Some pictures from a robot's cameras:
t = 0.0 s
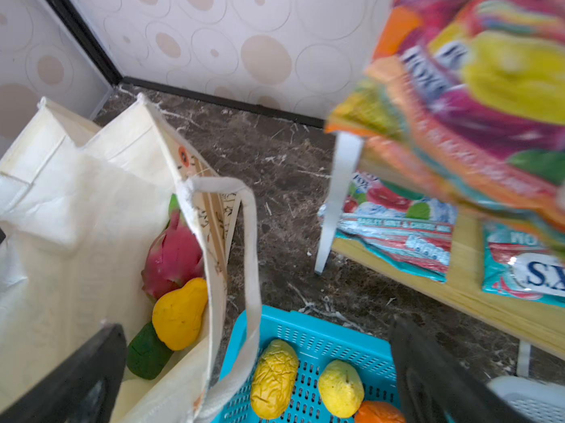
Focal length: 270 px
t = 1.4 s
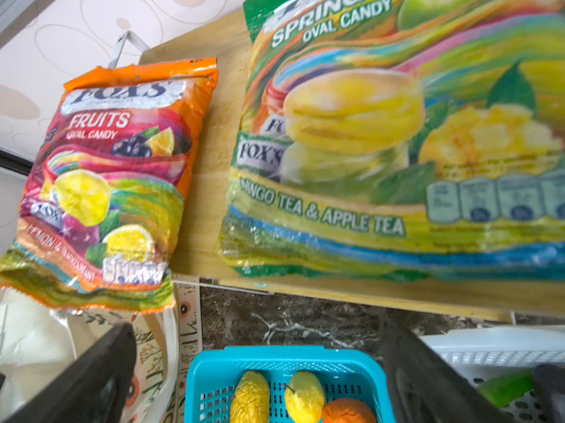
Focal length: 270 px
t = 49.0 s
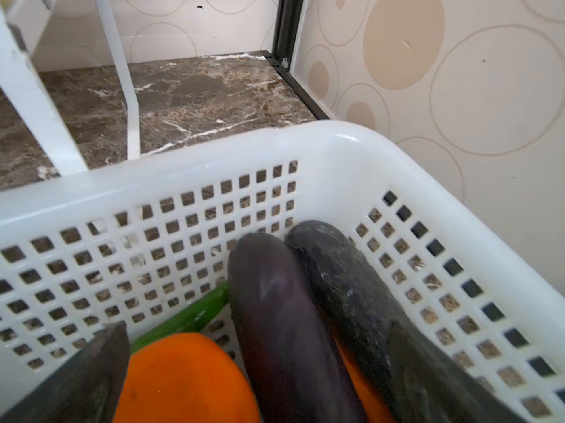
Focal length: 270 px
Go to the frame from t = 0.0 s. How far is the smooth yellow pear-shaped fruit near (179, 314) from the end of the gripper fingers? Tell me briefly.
My estimate: 299 millimetres.
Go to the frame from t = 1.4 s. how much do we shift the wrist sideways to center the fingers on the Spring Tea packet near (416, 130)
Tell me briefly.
Around 55 millimetres right.
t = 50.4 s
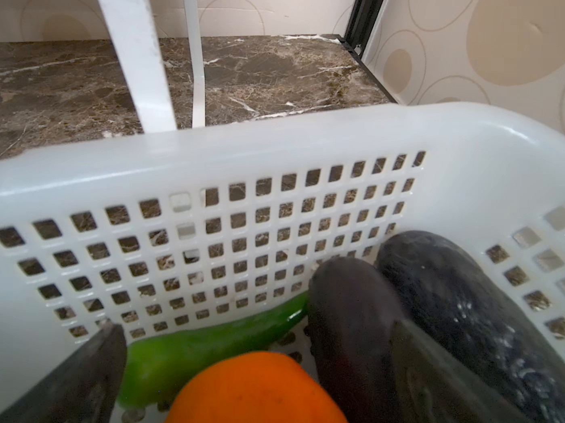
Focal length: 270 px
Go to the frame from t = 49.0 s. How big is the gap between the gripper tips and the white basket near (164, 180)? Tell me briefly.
73 millimetres in a straight line.
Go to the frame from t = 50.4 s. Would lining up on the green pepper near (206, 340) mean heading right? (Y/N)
N
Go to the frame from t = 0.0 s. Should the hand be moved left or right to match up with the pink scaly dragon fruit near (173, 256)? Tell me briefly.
For the pink scaly dragon fruit near (173, 256), it's left.
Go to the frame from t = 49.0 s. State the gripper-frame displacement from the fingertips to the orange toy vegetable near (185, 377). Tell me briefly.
Move 31 millimetres left, 36 millimetres down and 7 millimetres forward.
